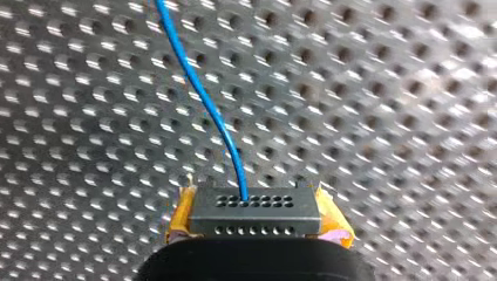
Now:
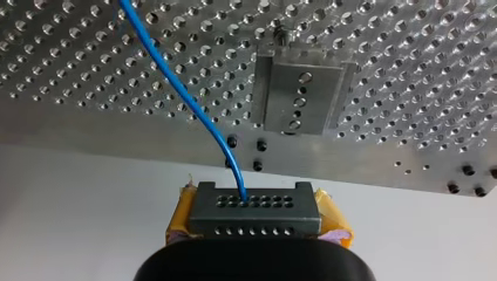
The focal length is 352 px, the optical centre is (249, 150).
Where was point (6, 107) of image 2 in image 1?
out of view
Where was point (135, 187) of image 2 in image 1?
out of view
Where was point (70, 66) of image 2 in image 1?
out of view
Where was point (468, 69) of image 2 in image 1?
out of view
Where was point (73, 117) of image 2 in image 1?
out of view
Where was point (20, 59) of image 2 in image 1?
out of view
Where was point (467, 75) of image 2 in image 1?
out of view
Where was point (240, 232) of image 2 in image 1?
moved
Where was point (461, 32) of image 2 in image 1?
out of view
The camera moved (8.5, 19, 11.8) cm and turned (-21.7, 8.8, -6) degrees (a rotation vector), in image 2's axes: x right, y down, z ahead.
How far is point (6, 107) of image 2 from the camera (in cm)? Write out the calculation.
In image 1: out of view, so can't triangulate
Depth ≈ 33.2 cm
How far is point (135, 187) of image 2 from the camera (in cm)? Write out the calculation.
In image 1: out of view, so can't triangulate
Depth ≈ 42.0 cm
